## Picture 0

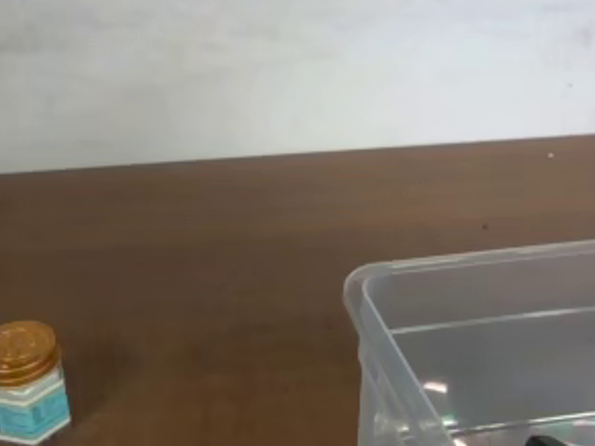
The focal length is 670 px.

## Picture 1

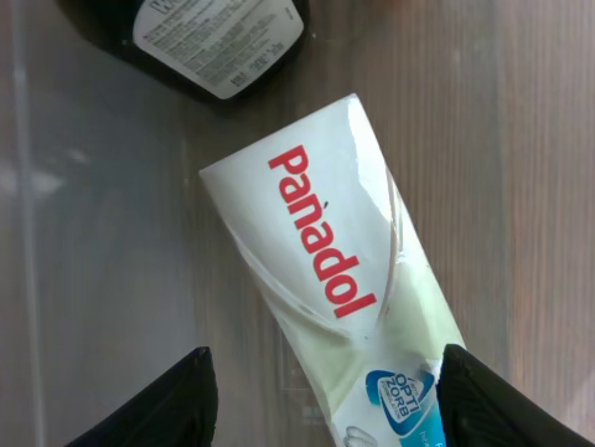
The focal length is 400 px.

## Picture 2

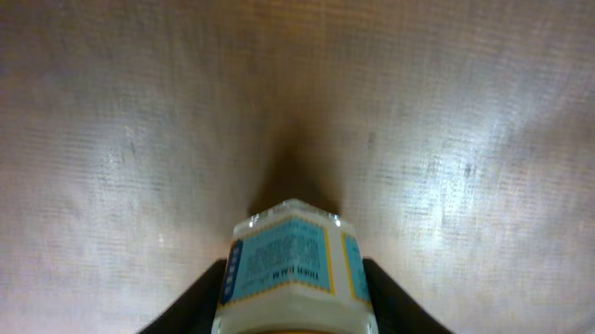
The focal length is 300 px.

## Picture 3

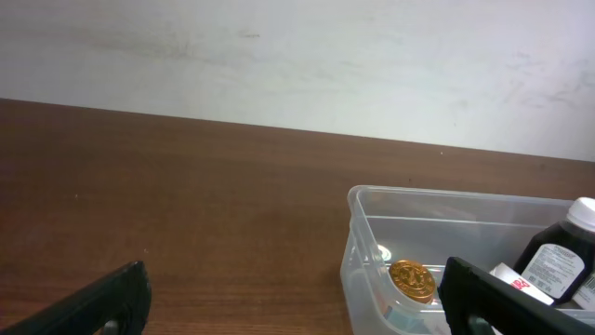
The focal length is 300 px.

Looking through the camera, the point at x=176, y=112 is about sixty centimetres away.
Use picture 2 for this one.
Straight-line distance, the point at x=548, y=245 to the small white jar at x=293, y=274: eleven centimetres.
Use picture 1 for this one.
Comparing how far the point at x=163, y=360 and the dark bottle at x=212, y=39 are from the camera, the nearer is the dark bottle at x=212, y=39.
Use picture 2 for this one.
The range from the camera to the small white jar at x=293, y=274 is seven centimetres.
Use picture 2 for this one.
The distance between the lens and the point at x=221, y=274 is eight centimetres.
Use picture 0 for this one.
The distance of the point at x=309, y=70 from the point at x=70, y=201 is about twenty-four centimetres.
